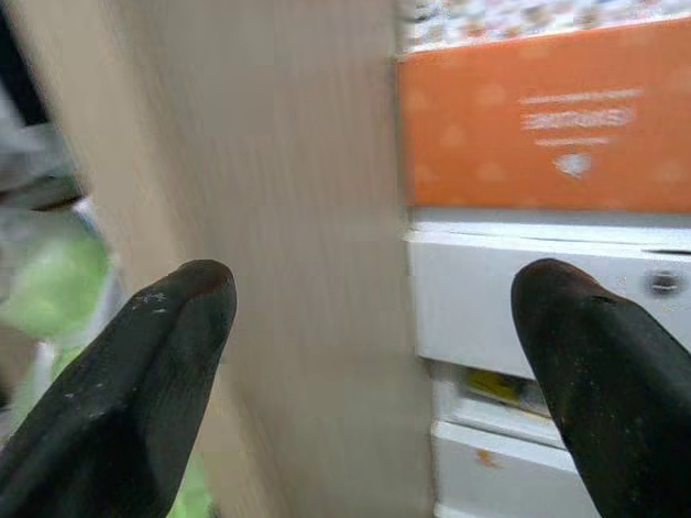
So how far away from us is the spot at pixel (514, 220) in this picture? 0.425 meters
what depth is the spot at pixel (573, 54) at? 0.341 meters
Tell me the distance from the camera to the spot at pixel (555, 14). 0.351 meters
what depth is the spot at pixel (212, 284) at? 0.088 meters
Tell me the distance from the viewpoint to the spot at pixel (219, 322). 0.091 meters
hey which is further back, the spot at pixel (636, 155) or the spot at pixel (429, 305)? the spot at pixel (429, 305)
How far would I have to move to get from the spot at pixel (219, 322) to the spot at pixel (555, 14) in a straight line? 0.382 meters
